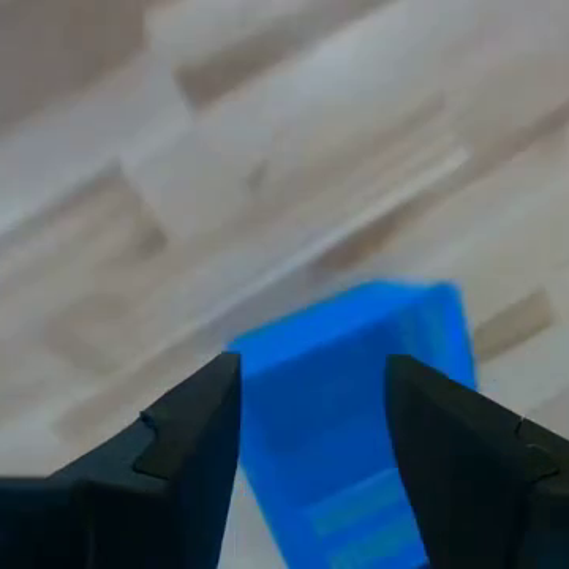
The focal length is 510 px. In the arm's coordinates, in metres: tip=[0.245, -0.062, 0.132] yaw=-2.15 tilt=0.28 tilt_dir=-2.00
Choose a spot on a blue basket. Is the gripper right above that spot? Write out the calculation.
Blue basket: pixel (315, 443)
Going straight down, the gripper lands at: (212, 236)
Gap right in the picture ~ 0.053 m
Gap up in the picture ~ -0.122 m
Picture right, in the arm's axes = (cos(yaw), sin(yaw)) = (cos(-2.15), sin(-2.15)) = (-0.547, -0.837)
Picture up, in the arm's axes = (-sin(yaw), cos(yaw)) = (0.837, -0.547)
Move = gap right * picture right + gap up * picture up = 0.053 * (-0.547, -0.837) + (-0.122) * (0.837, -0.547) = (-0.131, 0.022) m
Goal = tip + move = (0.245, -0.062) + (-0.131, 0.022) = (0.114, -0.040) m
Distance to move = sqrt((-0.131)**2 + 0.022**2) = 0.133 m
Lined up (within 0.02 m)? 0.133 >= 0.02, so no
